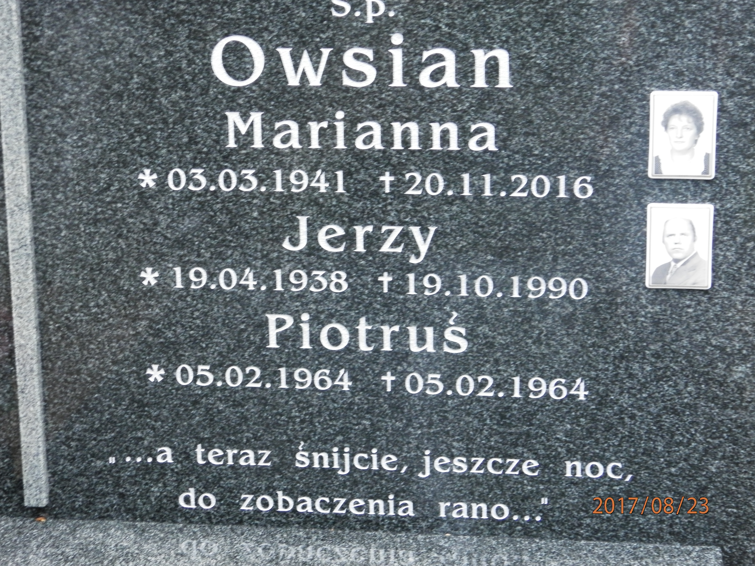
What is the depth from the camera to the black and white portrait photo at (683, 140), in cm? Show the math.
Edge pixels: (683, 90), (683, 178)
True size parallel to the image plane ≈ 11.8 cm
Size in pixels = 178 − 90 = 88 px
Focal length ≈ 1790 px
Depth = focal length × true size ÷ size in pixels = 1790 × 11.8 ÷ 88 = 240.0 cm
